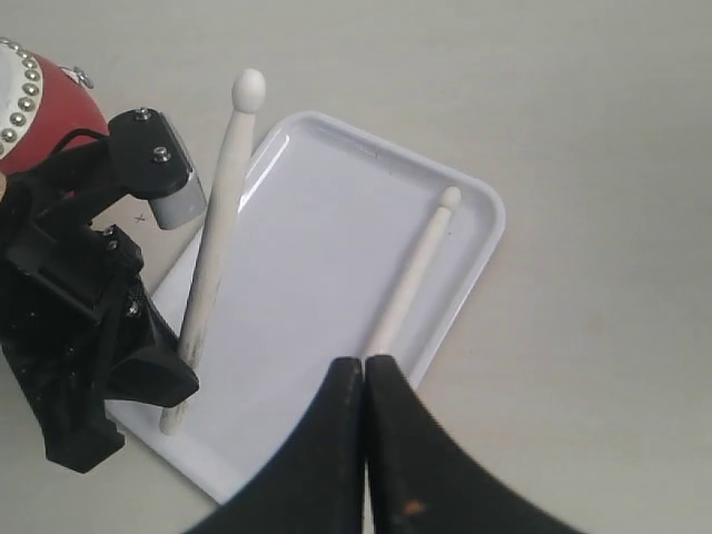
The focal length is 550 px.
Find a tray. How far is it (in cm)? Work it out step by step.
Position in the image: (337, 205)
Edges: (206, 491), (406, 151)
Apparent span = sqrt((406 - 206)^2 + (491 - 151)^2) = 394 px
Actual span: about 26.1 cm
Distance = focal length * actual span / apparent span = 550 * 26.1 / 394 = 36.4 cm
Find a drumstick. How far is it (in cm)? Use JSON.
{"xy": [226, 175], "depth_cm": 25.4}
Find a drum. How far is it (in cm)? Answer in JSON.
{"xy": [46, 100], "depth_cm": 37.7}
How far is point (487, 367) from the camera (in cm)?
33.5
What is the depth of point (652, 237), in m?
0.342
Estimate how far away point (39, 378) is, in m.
0.260
